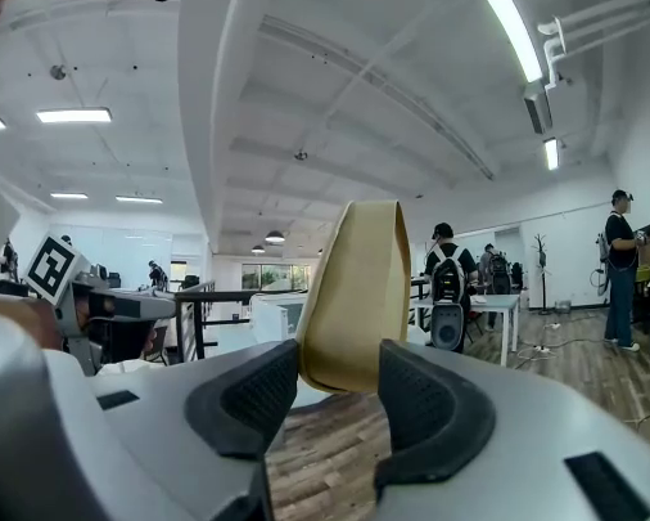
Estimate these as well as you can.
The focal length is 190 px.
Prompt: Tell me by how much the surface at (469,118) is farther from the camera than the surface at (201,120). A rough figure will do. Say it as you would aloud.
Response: four feet

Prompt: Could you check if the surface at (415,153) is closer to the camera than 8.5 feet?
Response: no

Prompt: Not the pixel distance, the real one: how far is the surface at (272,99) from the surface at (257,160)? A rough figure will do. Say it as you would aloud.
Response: six feet

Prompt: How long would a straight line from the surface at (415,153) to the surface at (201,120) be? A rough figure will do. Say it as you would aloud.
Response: thirteen feet

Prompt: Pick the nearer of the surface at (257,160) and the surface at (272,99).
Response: the surface at (272,99)

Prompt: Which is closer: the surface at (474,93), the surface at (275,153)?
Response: the surface at (474,93)

